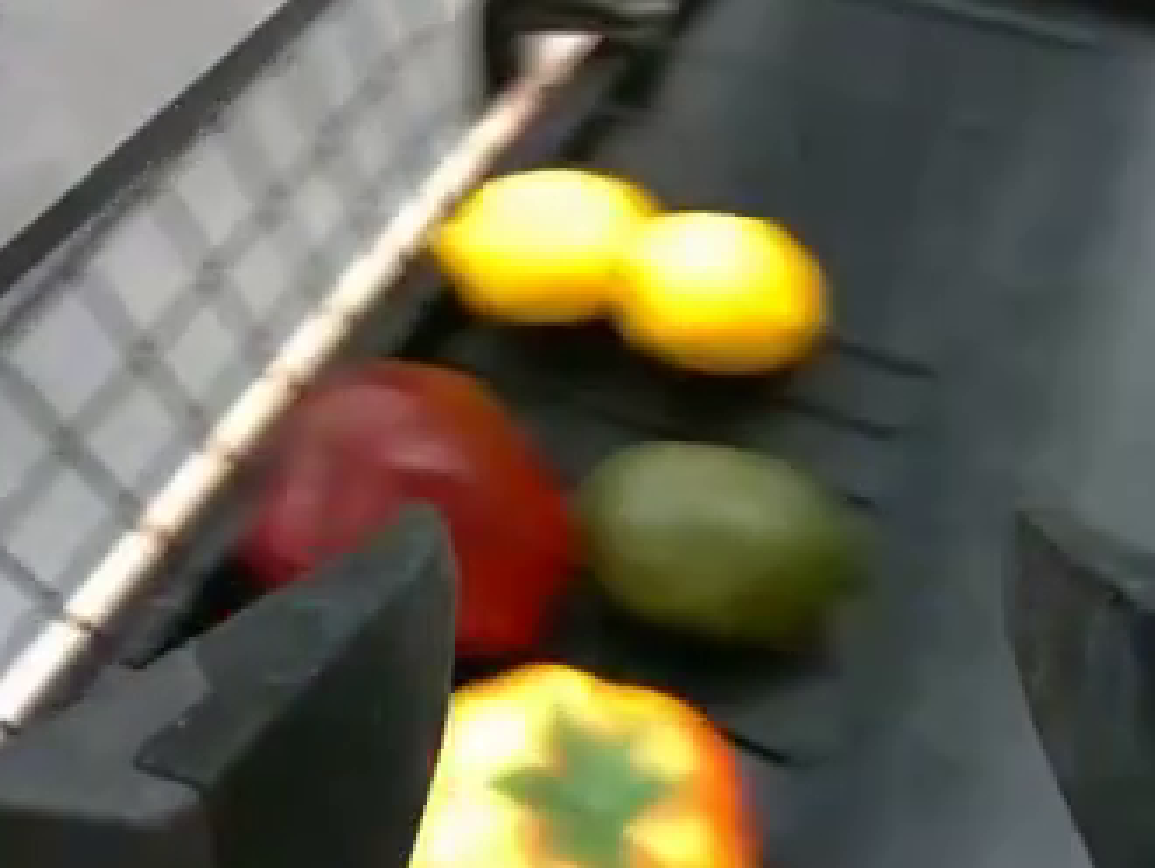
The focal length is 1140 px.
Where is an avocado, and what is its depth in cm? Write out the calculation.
Position in the image: (722, 537)
Edge pixels: (704, 637), (736, 448)
Size in pixels = √((736 - 704)² + (637 - 448)²) = 192 px
Actual size ≈ 5.1 cm
Distance from the camera = focal length · actual size / size in pixels = 1140 · 5.1 / 192 = 30.3 cm
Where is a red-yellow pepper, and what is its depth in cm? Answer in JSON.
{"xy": [551, 831], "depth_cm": 23.7}
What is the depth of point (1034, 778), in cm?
30.1
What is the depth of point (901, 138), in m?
0.453
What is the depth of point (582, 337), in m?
0.392
